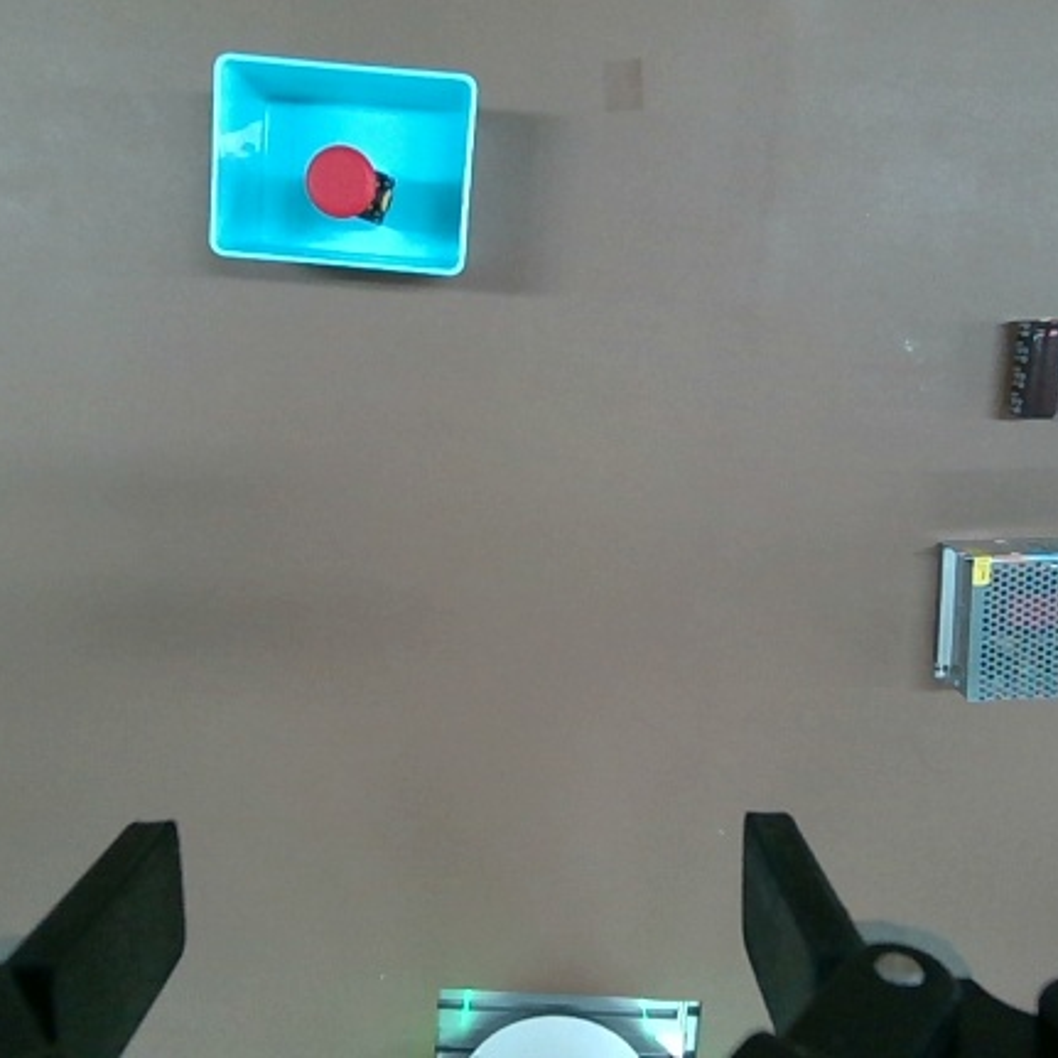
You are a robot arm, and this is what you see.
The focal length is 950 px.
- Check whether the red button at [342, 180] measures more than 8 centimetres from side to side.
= No
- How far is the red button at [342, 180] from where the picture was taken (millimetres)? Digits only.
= 521
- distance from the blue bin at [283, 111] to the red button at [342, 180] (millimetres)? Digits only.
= 107
